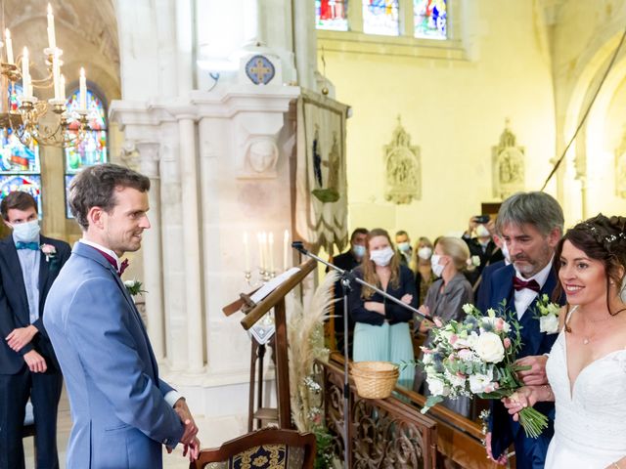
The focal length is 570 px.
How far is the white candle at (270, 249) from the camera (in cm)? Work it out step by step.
Edge pixels: (270, 231), (270, 272)
True size: about 30.8 cm
Apparent size = 272 - 231 = 41 px
Distance = focal length * true size / apparent size = 570 * 30.8 / 41 = 428.2 cm
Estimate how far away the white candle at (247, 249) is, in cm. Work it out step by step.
Edge pixels: (245, 231), (248, 272)
True size: about 31.2 cm
Apparent size = sqrt((248 - 245)^2 + (272 - 231)^2) = 41 px
Distance = focal length * true size / apparent size = 570 * 31.2 / 41 = 433.8 cm
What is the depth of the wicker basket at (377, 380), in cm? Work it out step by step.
Edge pixels: (350, 373), (399, 373)
True size: about 24.5 cm
Apparent size = 399 - 350 = 49 px
Distance = focal length * true size / apparent size = 570 * 24.5 / 49 = 285.0 cm
